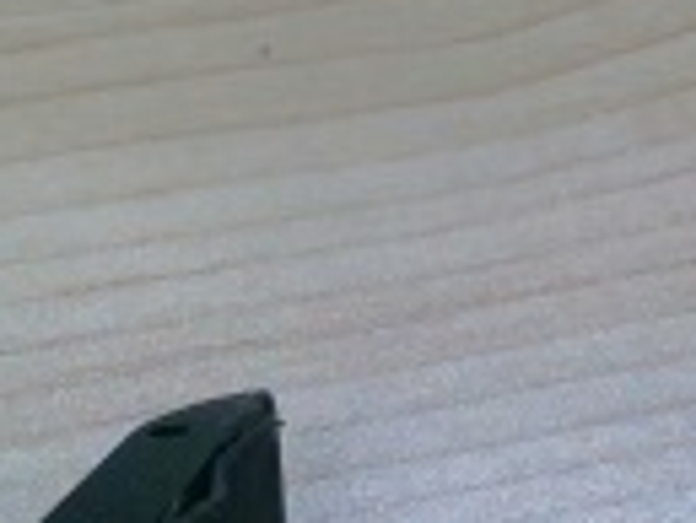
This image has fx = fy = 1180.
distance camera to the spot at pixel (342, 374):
12.0 cm
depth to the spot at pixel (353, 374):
12.0 cm
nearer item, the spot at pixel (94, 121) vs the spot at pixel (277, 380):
the spot at pixel (277, 380)
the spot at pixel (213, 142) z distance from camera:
14.2 cm
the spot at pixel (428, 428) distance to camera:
11.5 cm
